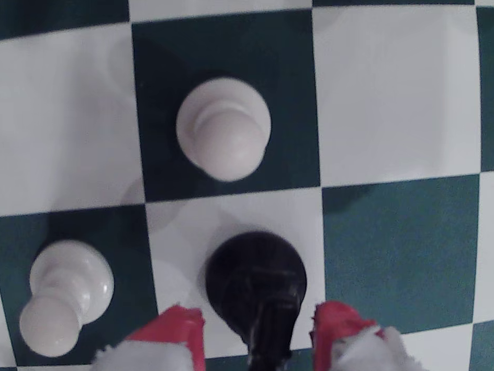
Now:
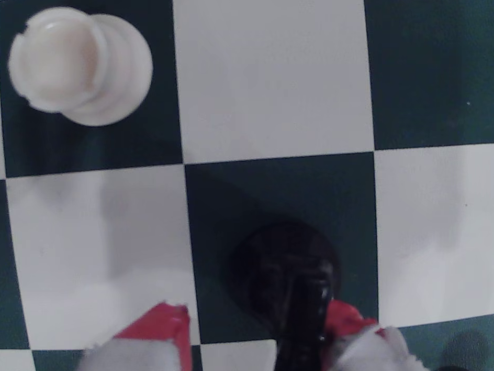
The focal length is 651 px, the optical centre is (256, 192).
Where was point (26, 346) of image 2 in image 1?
out of view
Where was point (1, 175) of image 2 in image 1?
out of view
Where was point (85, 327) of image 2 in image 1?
out of view
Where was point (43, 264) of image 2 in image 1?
out of view
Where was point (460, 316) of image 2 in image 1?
[219, 16]
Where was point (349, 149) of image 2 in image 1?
out of view
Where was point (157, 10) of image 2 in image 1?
out of view
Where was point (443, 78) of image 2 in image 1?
out of view
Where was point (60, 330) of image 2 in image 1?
out of view
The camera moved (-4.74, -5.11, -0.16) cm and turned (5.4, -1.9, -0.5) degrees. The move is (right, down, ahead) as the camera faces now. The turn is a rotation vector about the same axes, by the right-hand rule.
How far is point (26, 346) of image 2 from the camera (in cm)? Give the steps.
In image 1: out of view, so can't triangulate
Estimated depth ≈ 13.0 cm
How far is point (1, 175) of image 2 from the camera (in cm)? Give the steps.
In image 1: out of view, so can't triangulate
Estimated depth ≈ 12.4 cm
